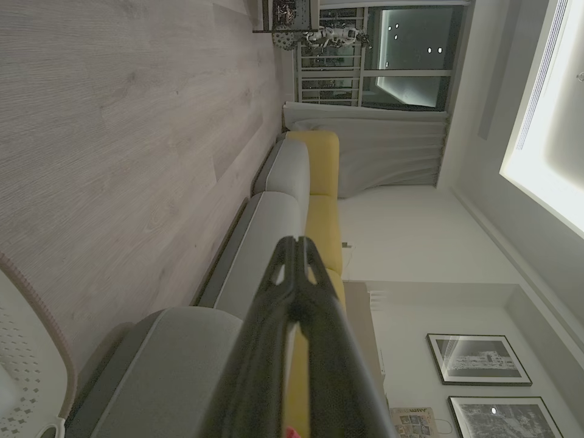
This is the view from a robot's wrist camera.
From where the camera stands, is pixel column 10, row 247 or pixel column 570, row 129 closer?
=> Pixel column 10, row 247 is nearer.
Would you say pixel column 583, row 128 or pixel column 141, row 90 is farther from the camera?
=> Pixel column 583, row 128.
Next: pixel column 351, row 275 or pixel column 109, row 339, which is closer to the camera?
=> Pixel column 109, row 339 is in front.
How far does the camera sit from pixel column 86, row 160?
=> It's about 63.0 cm away.
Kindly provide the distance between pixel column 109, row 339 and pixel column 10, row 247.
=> 33.5 cm or so.
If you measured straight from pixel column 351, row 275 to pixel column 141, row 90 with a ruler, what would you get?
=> 212.2 cm or so.
